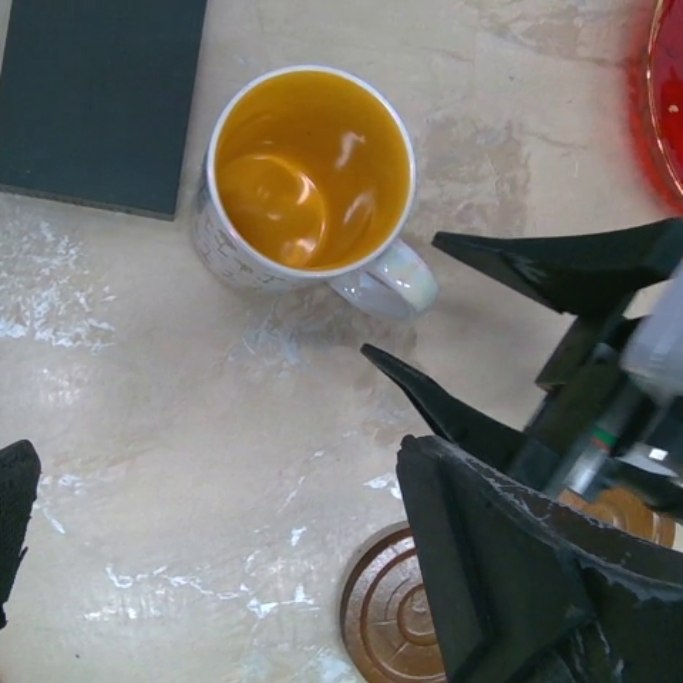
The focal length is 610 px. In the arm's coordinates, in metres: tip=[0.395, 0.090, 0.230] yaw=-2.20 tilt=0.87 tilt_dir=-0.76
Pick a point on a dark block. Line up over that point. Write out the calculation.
Dark block: pixel (96, 93)
Where the gripper would land: (188, 399)
Gap right in the image: about -0.053 m
Gap up in the image: about 0.164 m
Image right, in the arm's axes = (cos(yaw), sin(yaw)) = (cos(-2.20), sin(-2.20)) = (-0.589, -0.808)
Image up, in the arm's axes = (-sin(yaw), cos(yaw)) = (0.808, -0.589)
Move = gap right * image right + gap up * image up = -0.053 * (-0.589, -0.808) + 0.164 * (0.808, -0.589) = (0.164, -0.054) m
Goal = tip + move = (0.395, 0.090) + (0.164, -0.054) = (0.559, 0.036) m
Length of the move = sqrt(0.164^2 + (-0.054)^2) = 0.173 m
Lined up to begin with (within 0.02 m)? 0.173 >= 0.02, so no
